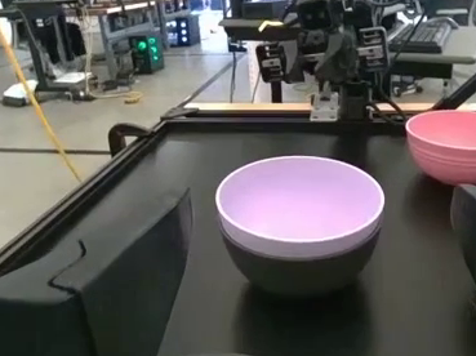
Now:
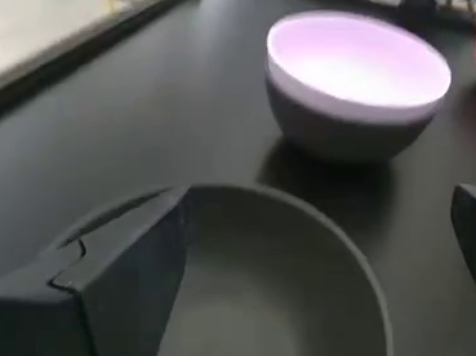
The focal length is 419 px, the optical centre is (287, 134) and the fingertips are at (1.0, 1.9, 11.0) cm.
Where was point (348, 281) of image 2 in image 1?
out of view
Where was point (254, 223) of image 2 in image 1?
out of view
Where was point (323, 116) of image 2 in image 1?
[280, 261]
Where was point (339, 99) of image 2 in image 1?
[293, 243]
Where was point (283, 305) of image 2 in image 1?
out of view
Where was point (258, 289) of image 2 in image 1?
out of view
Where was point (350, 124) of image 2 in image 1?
[308, 261]
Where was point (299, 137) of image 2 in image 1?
[264, 282]
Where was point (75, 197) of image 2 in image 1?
out of view
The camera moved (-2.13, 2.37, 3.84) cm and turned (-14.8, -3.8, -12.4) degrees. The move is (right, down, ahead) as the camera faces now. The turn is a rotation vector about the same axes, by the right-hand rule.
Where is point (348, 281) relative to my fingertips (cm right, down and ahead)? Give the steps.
Same point in image 1: out of view, so can't triangulate
Depth by eye ≈ 21.7 cm
Right of the camera = (x − centre x) × depth / focal length = (348 − 287) × 21.7 / 419 = 3.2 cm
Down from the camera = (y − centre y) × depth / focal length = (281 − 134) × 21.7 / 419 = 7.6 cm
From the fingertips = (right, down, depth) − fingertips = (3.2, 7.6, 21.7) − (1.0, 1.9, 11.0) = (2.2, 5.7, 10.7) cm
Between the fingers? no
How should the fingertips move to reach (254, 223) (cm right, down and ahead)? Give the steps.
Same point in image 1: out of view, so can't triangulate
Depth by eye ≈ 24.5 cm
Right of the camera = (x − centre x) × depth / focal length = (254 − 287) × 24.5 / 419 = -1.9 cm
Down from the camera = (y − centre y) × depth / focal length = (223 − 134) × 24.5 / 419 = 5.2 cm
From the fingertips = (right, down, depth) − fingertips = (-1.9, 5.2, 24.5) − (1.0, 1.9, 11.0) = (-2.9, 3.3, 13.5) cm
Between the fingers? no
